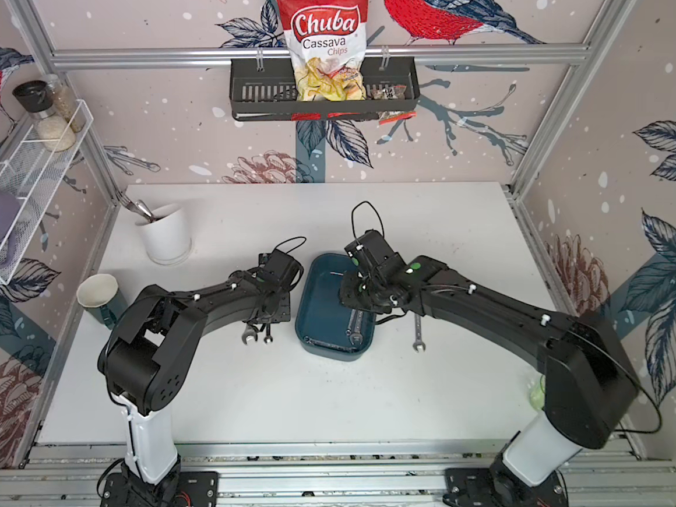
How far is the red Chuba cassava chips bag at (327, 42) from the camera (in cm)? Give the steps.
Physical span ≈ 16.0 cm
Opposite edges: (287, 45), (367, 38)
Span in pixels = √((367 - 287)² + (45 - 38)²) = 80 px
Focal length ≈ 420 px
Depth = focal length × physical span / span in pixels = 420 × 16.0 / 80 = 84.0 cm
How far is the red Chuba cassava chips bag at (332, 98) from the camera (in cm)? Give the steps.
Physical span ≈ 14.1 cm
Opposite edges: (299, 99), (366, 98)
Span in pixels = √((366 - 299)² + (99 - 98)²) = 67 px
Depth = focal length × physical span / span in pixels = 420 × 14.1 / 67 = 88.4 cm
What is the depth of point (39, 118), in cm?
82.9
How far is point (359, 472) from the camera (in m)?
0.786
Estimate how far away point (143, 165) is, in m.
1.217
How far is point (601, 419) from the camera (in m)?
0.450
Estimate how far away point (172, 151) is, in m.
1.183
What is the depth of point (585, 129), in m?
0.988
